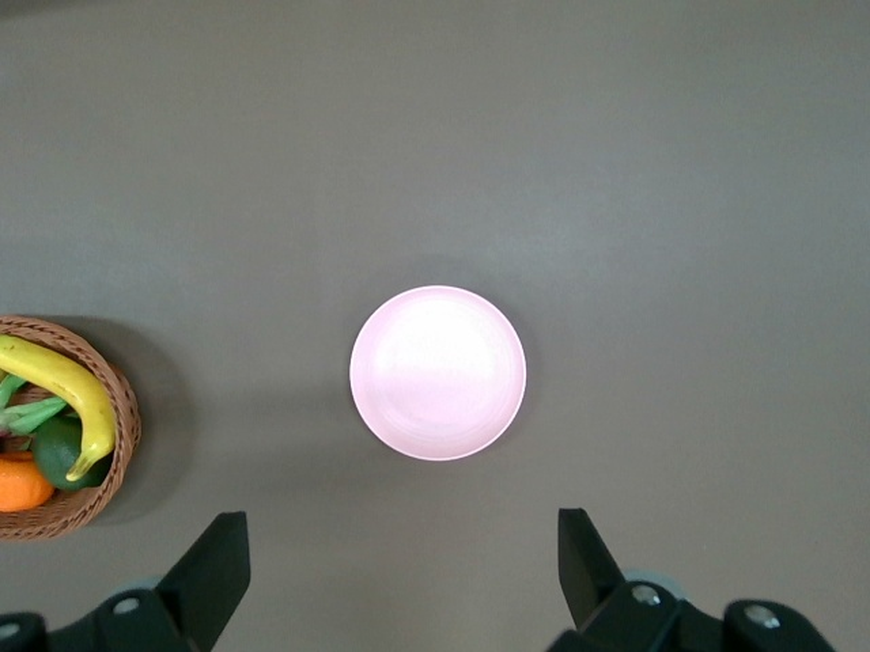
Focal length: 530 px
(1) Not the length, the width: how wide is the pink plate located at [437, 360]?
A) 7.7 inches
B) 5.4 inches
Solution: A
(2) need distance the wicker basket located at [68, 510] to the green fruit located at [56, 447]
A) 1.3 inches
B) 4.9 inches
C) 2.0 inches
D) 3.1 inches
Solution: D
